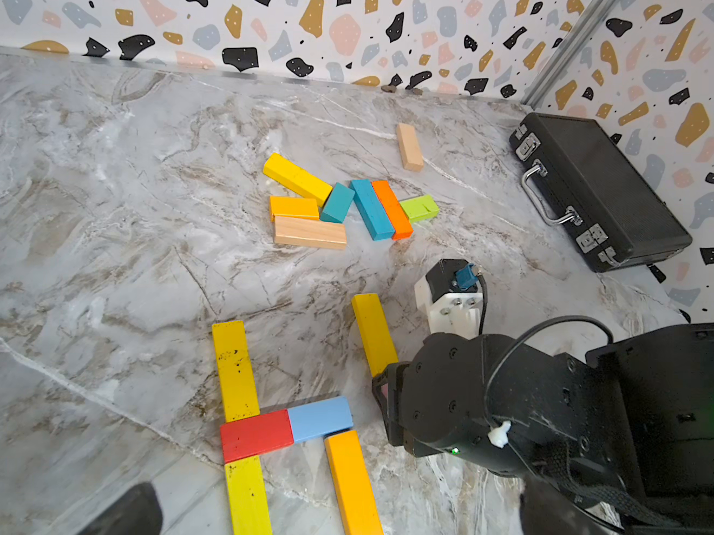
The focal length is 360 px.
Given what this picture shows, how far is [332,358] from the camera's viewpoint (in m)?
0.382

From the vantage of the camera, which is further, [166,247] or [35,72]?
[35,72]

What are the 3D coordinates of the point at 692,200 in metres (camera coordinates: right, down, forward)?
(0.585, -0.107, 0.679)

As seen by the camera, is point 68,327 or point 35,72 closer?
point 68,327

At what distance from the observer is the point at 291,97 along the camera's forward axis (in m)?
0.593

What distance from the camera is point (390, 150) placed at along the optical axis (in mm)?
607

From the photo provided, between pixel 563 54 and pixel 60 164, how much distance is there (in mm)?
931

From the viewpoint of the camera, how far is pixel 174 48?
1.800 feet

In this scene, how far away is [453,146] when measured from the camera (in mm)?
678

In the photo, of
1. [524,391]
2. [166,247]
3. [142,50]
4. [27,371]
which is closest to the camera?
[524,391]

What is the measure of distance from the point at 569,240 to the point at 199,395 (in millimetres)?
622

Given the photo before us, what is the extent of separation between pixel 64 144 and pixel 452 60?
671mm

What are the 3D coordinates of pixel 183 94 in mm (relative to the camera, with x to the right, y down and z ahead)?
(-244, -224, 512)

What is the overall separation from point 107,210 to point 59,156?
0.284 ft

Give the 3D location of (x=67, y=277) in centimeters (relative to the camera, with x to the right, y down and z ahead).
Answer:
(-27.6, 1.0, 33.1)

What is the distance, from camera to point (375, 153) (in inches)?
23.22

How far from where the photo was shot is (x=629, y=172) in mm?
721

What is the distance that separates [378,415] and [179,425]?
188 millimetres

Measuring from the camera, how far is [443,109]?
0.734 meters

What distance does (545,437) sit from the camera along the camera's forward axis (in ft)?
0.568

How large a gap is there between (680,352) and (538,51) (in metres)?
0.819

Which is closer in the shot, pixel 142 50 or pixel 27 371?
pixel 27 371

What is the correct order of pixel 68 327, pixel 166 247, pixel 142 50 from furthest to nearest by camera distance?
pixel 142 50 → pixel 166 247 → pixel 68 327
